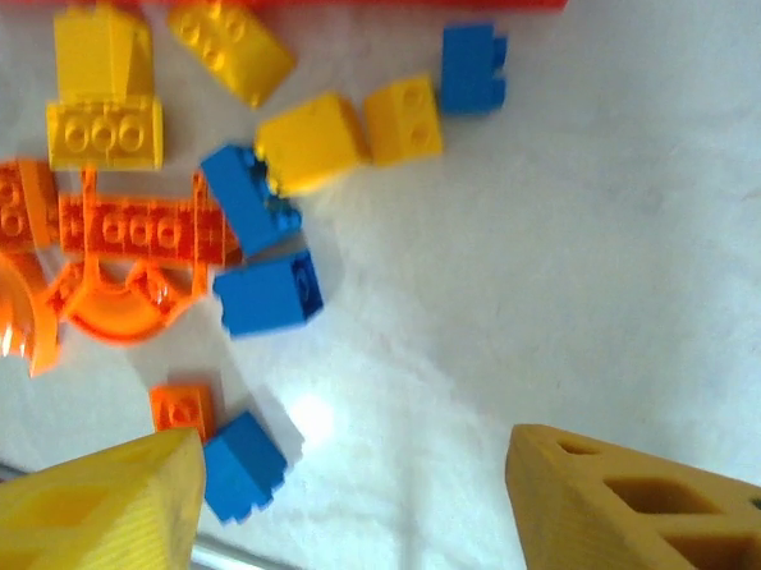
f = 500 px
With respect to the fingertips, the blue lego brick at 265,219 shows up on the left side of the frame.
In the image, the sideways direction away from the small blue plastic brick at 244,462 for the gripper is right.
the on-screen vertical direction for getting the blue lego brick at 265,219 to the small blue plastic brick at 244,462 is down
